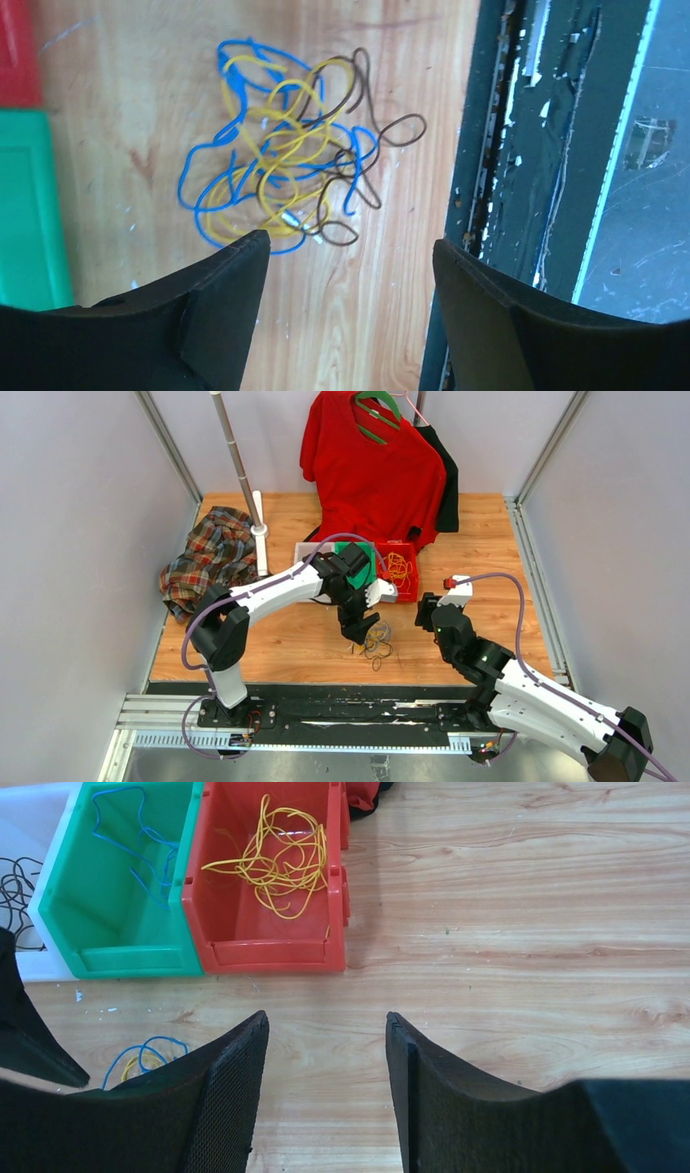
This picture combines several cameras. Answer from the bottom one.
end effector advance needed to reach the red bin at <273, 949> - 11.6 cm.
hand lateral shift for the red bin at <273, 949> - 5.0 cm left.
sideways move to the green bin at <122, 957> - 18.1 cm left.
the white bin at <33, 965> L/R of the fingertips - Left.
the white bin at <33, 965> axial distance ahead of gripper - 12.3 cm.
